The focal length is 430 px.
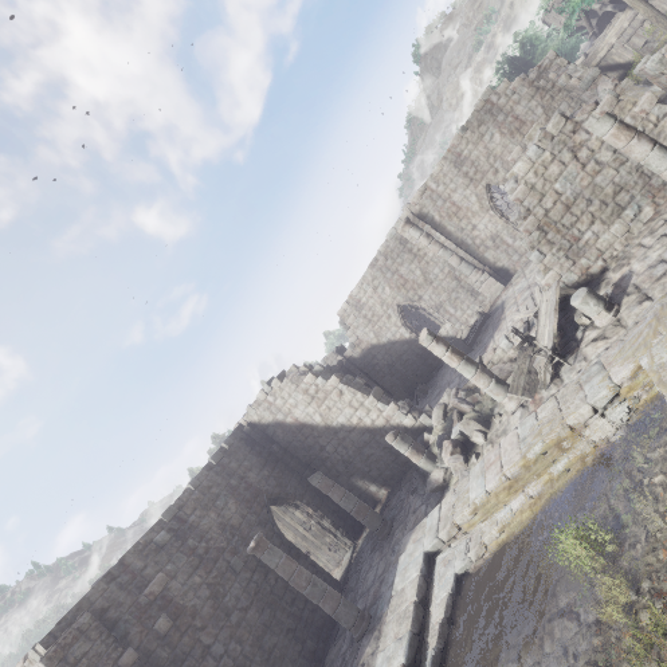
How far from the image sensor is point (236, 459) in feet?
60.5

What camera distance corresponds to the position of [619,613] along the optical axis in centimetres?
599

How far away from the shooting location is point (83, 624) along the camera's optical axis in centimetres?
1167

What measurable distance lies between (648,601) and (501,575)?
12.0 ft

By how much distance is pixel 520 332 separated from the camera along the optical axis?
1487cm

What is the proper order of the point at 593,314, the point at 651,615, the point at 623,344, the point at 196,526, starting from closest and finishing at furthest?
the point at 651,615
the point at 623,344
the point at 593,314
the point at 196,526

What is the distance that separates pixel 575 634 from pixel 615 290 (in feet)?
27.5

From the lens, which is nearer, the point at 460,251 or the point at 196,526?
the point at 196,526

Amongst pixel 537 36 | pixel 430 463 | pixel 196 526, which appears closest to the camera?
pixel 430 463

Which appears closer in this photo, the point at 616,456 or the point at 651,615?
the point at 651,615

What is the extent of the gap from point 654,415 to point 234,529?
541 inches

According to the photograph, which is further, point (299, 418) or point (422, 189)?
point (422, 189)

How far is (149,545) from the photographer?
1431 cm

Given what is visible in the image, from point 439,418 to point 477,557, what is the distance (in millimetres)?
5614

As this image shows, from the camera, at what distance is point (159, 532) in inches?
582

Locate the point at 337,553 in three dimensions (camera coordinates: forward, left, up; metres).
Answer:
(18.40, -0.21, -8.94)

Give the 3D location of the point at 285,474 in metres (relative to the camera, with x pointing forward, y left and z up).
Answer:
(19.12, 2.04, -5.99)

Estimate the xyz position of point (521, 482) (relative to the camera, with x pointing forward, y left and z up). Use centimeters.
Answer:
(991, -427, -332)

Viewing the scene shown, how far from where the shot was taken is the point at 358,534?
18691 mm

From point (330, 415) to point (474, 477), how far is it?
785 centimetres

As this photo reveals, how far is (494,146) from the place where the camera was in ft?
68.7

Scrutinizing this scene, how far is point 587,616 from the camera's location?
663 cm

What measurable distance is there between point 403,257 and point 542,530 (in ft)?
58.6
